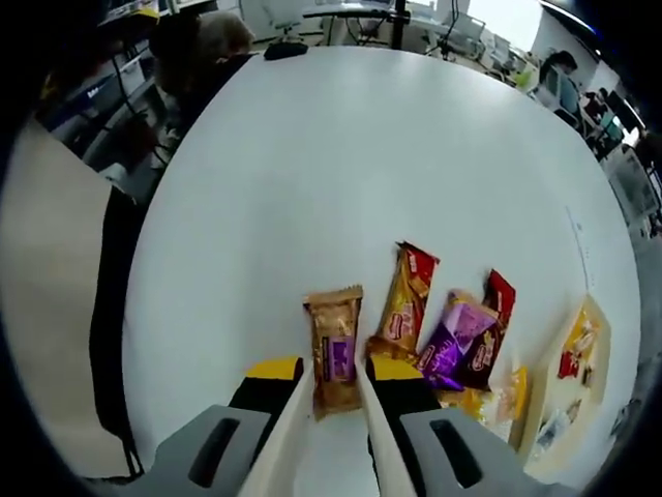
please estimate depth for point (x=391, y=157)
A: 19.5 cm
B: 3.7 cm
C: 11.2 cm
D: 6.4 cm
A
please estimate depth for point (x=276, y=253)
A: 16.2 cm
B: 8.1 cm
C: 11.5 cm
A
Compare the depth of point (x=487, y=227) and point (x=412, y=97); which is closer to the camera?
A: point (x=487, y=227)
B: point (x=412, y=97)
A
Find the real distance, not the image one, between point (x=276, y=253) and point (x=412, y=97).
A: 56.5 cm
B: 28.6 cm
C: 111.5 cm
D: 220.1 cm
B
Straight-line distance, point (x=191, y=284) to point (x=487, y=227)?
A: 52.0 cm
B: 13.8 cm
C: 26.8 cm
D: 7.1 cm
C
